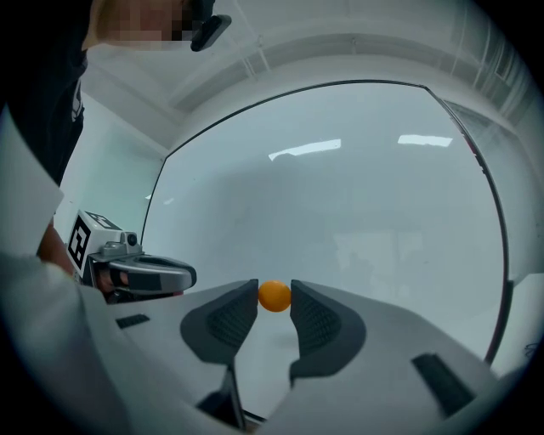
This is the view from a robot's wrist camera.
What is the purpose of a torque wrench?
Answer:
A torque wrench tightens a fastener to a specified torque.
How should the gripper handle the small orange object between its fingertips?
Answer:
Grip it gently and centrally.
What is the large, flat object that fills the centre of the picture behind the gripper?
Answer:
A whiteboard
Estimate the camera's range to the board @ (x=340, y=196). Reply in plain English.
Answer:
The camera is separated from the board @ (x=340, y=196) by 19.4 centimeters.
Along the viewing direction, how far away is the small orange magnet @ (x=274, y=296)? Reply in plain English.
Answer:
The picture puts the small orange magnet @ (x=274, y=296) at a depth of 9.8 centimeters.
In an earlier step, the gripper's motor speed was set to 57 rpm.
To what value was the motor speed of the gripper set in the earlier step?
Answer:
57 rpm
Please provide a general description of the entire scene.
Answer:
A gripper with dark, textured fingertips holds a small, round orange object in front of a large whiteboard. On the left, a person in dark clothing is partly visible near another device that carries a cube with black-and-white markers. The ceiling above is white, and lights are reflected on the board.
